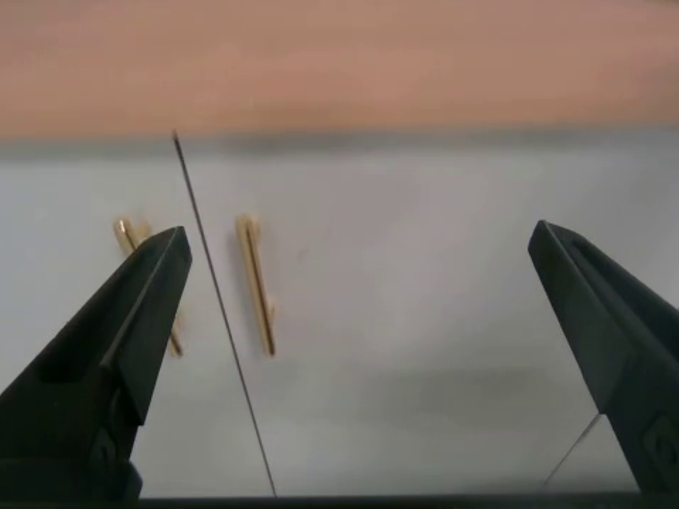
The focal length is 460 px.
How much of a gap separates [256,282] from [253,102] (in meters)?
0.133

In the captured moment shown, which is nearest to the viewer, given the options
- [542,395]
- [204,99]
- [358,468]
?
[204,99]

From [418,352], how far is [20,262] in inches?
13.07

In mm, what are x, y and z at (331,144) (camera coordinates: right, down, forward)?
(-4, -63, 262)

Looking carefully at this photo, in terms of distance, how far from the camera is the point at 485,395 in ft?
1.622

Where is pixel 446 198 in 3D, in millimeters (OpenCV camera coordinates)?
(69, -36, 295)

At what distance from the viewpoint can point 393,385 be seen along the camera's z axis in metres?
0.468

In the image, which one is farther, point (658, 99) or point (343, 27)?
point (343, 27)

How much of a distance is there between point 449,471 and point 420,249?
47.1 cm

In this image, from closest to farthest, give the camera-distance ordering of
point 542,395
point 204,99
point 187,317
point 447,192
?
point 204,99, point 447,192, point 187,317, point 542,395

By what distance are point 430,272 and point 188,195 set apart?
18.2 centimetres

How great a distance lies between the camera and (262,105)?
0.765 ft

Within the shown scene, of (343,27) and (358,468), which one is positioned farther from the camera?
(358,468)

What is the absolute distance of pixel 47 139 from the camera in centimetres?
24.7

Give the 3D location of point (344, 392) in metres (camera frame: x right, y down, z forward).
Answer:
(0.005, 0.144, 0.475)

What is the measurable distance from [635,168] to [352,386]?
1.025ft

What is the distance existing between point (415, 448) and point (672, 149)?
0.460 metres

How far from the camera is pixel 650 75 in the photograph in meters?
0.262

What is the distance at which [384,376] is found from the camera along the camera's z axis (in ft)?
1.493

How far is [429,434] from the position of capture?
562mm

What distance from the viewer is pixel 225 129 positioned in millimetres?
239

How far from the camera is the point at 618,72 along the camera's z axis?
0.265m

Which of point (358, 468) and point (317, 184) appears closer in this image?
point (317, 184)
